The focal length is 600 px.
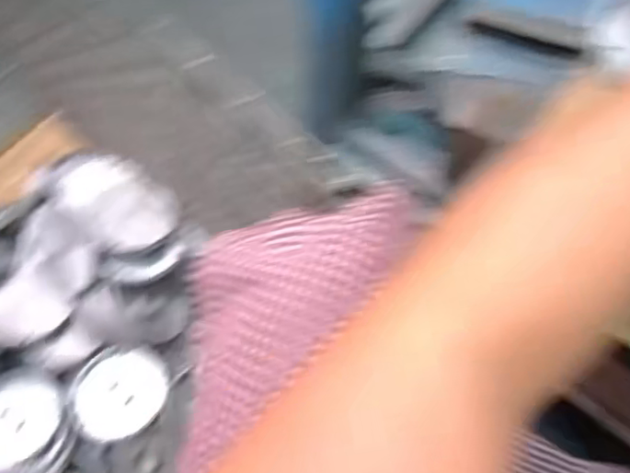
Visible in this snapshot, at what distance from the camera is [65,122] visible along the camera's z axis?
1204mm

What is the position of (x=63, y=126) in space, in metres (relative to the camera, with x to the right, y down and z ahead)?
(-0.516, -0.226, 1.205)

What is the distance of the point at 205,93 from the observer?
1.358 m

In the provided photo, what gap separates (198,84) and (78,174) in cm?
41.2

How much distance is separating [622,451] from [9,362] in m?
0.868

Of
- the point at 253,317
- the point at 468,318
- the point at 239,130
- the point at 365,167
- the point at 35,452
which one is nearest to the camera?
the point at 468,318

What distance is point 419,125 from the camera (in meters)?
0.601

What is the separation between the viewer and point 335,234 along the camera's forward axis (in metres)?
0.375

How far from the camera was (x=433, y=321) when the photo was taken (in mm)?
218

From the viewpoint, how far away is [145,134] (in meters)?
1.294

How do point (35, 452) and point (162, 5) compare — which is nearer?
point (35, 452)

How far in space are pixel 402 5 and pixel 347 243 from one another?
1.172 feet

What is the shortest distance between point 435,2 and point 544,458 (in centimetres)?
51.8

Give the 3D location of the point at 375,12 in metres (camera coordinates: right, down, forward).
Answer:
(0.062, -0.228, 0.610)

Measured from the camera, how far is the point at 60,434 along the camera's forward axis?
2.948 feet

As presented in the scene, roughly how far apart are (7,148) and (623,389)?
112.4 centimetres

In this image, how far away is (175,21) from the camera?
1281 millimetres

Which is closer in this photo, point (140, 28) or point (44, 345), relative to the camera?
point (44, 345)

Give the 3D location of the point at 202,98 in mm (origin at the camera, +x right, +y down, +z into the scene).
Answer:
(-257, -317, 1355)

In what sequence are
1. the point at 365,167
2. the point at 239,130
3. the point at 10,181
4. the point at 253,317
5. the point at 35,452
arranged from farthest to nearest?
the point at 239,130 > the point at 10,181 > the point at 35,452 > the point at 365,167 > the point at 253,317

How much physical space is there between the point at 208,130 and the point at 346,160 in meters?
0.860

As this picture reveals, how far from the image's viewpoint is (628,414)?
2.130 ft
